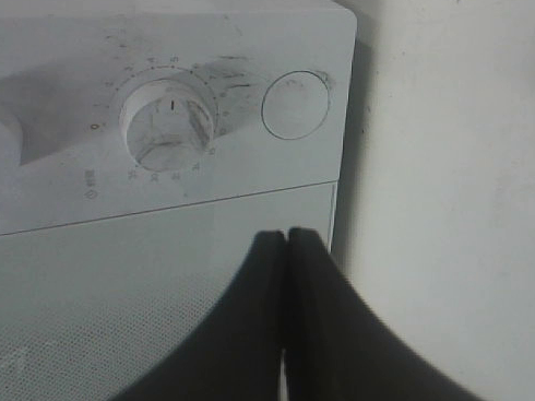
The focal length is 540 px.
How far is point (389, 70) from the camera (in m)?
0.270
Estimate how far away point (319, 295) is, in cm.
8.8
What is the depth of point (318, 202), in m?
0.294
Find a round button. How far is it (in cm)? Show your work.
Position in the image: (297, 101)
Edge pixels: (295, 72), (295, 139)
Apparent span = 139 − 72 = 67 px
Actual span ≈ 3.4 cm
Distance from the camera = focal length × actual span ÷ apparent span = 540 × 3.4 ÷ 67 = 27.4 cm
